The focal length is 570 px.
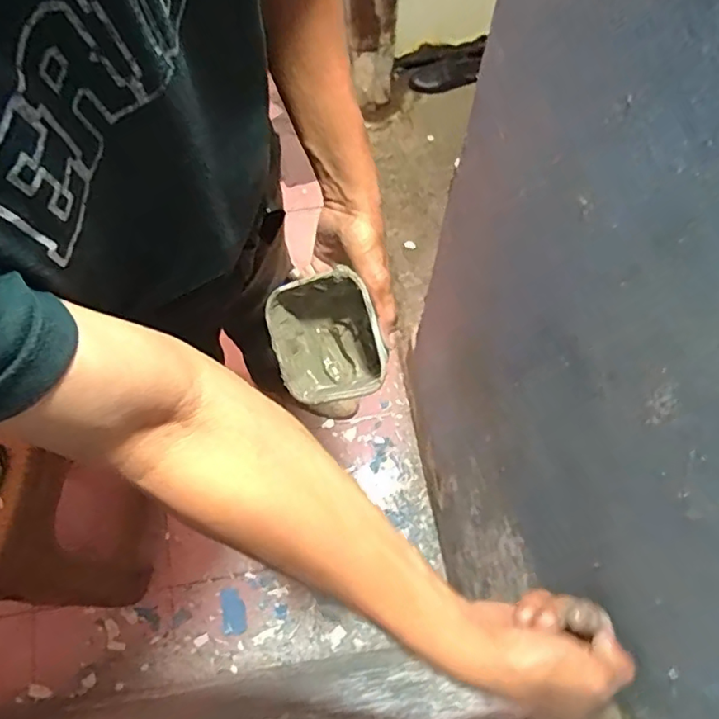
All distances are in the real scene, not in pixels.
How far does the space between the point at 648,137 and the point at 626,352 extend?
116mm

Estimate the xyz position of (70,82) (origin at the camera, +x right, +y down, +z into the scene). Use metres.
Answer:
(-0.131, -0.125, 0.266)

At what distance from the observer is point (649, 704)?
0.359 meters

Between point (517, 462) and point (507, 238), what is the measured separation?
22.5 cm

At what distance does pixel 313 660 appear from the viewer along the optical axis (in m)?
1.112

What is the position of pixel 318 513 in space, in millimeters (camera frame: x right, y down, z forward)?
(-25, 92, 333)

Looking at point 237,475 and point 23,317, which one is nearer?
point 23,317

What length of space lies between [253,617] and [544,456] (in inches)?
35.08

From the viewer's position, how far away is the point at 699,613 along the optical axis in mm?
293

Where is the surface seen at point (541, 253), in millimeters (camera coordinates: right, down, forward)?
(138, -79, 441)

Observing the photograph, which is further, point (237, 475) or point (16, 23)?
point (237, 475)

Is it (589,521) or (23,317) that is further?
(589,521)

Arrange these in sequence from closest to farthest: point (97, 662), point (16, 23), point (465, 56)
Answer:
point (16, 23)
point (97, 662)
point (465, 56)

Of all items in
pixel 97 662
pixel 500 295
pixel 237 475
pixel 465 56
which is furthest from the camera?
pixel 465 56

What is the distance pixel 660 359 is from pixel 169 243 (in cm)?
30.6

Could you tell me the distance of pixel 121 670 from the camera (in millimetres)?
1130

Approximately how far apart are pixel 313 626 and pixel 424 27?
4.837 feet

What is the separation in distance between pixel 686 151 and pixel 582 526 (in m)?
0.281

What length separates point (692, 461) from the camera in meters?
0.283

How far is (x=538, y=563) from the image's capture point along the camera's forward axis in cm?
55.4

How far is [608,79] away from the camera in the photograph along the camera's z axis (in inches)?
12.32

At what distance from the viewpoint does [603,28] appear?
1.021ft

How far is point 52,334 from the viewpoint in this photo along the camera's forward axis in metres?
0.255
